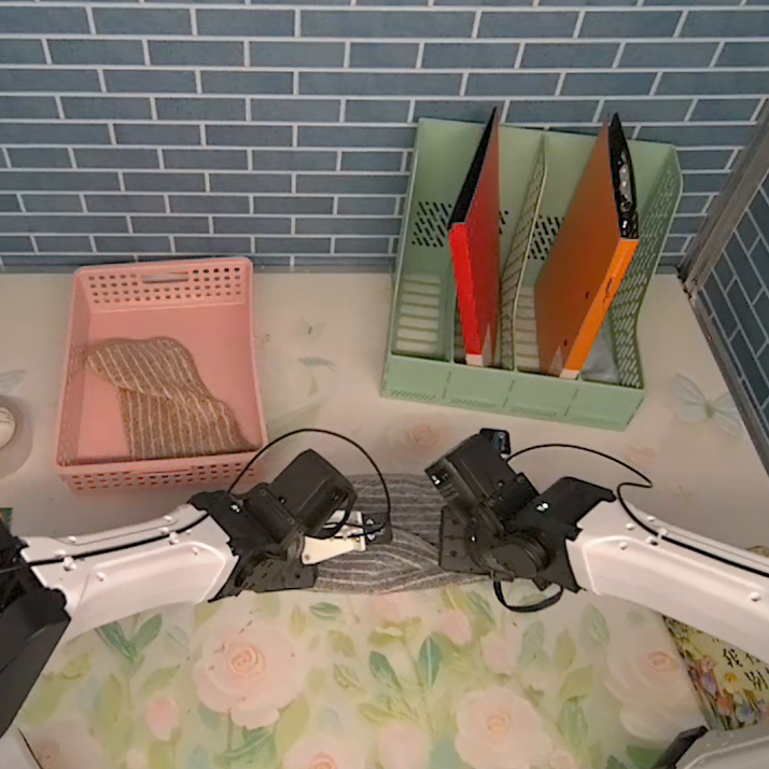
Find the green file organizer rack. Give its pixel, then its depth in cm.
(423, 361), 102.8 cm
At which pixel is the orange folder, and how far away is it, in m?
(589, 257), 0.848 m
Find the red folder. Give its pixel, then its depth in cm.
(478, 237), 88.9 cm
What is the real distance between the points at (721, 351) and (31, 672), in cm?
111.2
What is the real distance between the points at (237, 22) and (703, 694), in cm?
91.3
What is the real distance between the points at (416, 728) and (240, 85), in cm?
78.0
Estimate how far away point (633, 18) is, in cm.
95.2
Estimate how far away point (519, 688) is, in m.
0.84
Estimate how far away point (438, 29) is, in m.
0.96
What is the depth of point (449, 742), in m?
0.81
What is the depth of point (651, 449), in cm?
104.0
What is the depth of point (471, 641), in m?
0.87
